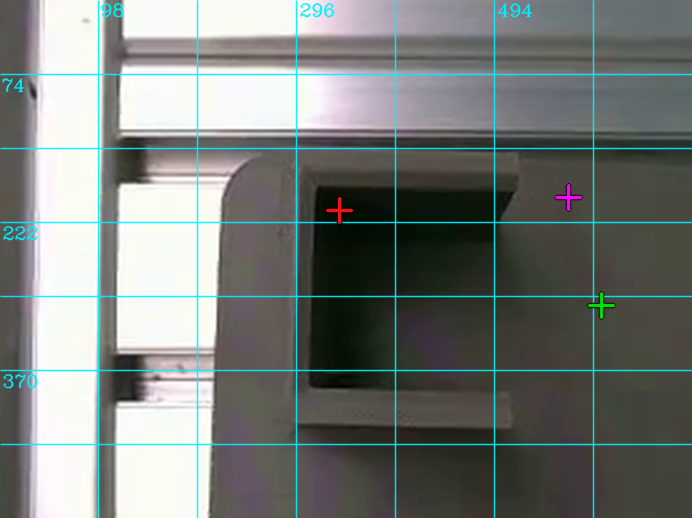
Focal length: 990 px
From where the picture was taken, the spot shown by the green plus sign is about 7in away.
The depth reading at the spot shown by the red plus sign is 6in.
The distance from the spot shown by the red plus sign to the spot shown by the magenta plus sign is 2in.
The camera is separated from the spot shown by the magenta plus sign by 7in.
